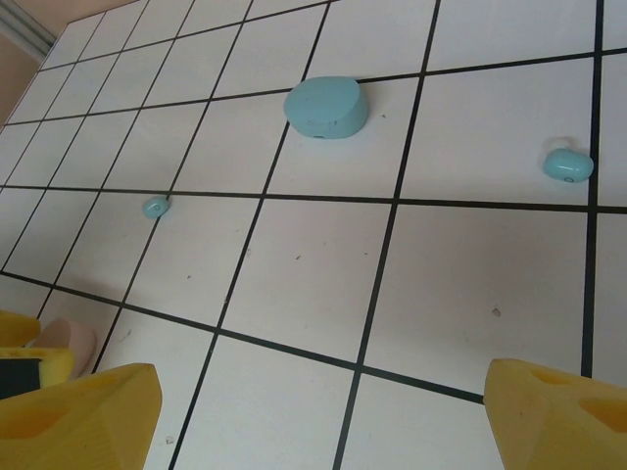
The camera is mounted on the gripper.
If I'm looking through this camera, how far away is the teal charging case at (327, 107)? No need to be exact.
about 26 centimeters

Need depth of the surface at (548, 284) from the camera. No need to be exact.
about 18 centimeters

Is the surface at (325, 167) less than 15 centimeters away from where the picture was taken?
no

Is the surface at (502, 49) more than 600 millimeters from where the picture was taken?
no

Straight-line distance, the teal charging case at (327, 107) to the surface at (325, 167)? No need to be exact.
about 4 centimeters

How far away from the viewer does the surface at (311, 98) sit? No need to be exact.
about 27 centimeters

